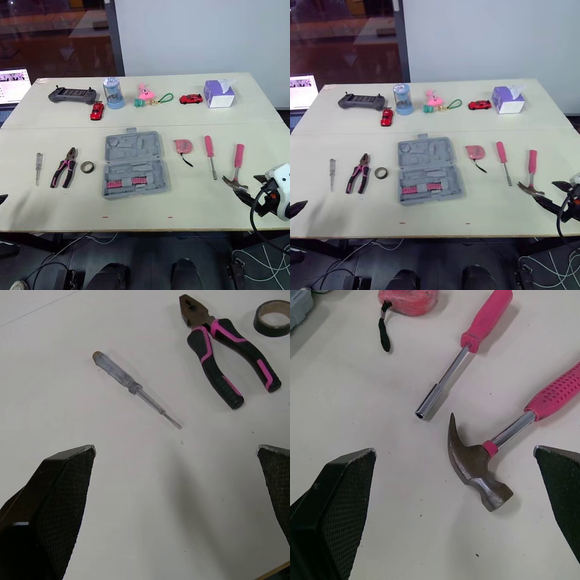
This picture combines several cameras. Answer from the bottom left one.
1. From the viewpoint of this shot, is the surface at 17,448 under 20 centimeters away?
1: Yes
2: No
2
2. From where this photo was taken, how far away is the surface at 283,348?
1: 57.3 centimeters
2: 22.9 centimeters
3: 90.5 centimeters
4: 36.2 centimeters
2
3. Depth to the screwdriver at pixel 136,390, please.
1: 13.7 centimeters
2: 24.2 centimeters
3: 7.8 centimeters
2
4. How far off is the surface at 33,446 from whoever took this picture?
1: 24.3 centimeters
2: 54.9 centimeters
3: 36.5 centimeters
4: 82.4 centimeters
1
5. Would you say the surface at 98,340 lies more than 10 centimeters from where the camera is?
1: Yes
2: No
1
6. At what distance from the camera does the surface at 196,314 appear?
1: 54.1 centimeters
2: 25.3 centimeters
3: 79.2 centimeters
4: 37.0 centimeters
2
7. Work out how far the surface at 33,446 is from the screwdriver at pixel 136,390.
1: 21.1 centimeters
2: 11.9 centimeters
2
